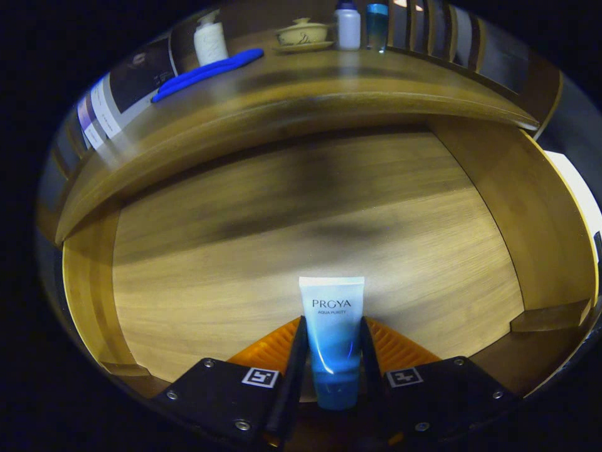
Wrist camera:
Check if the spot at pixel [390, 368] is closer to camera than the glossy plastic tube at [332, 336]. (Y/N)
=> Y
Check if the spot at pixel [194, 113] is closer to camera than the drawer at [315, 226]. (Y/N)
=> Y
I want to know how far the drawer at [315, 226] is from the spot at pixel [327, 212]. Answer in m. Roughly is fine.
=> 0.02 m
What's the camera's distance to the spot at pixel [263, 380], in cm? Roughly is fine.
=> 6 cm
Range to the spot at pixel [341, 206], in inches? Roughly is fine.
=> 7 in
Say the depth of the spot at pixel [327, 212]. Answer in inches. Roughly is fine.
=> 7 in
